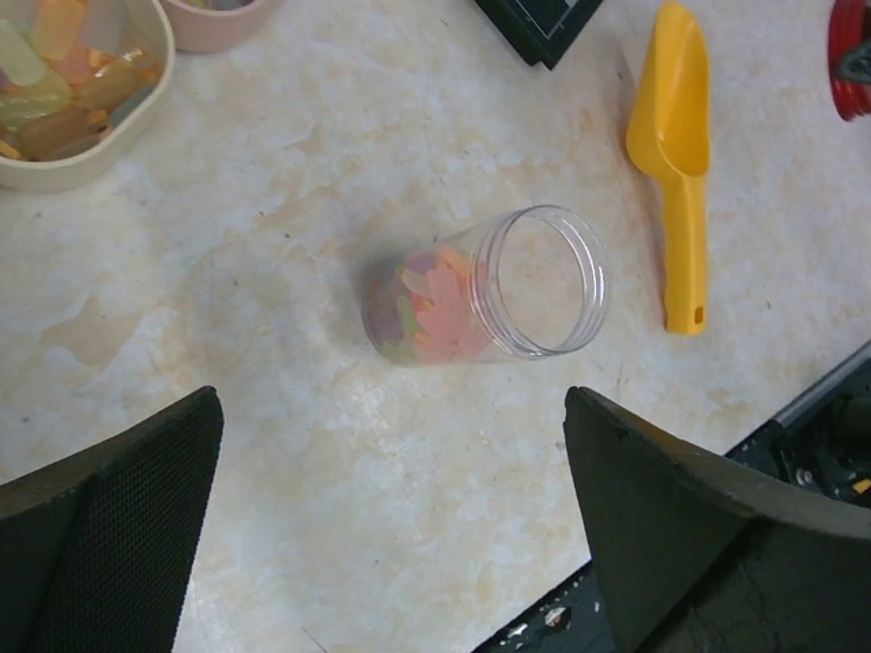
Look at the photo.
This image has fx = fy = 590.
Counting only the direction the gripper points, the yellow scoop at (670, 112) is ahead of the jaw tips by 30.0 cm.
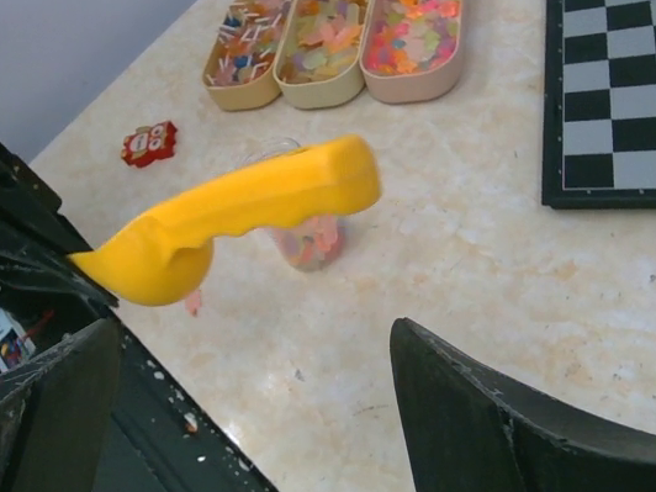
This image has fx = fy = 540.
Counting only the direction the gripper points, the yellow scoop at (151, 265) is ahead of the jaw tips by 7.0 cm.
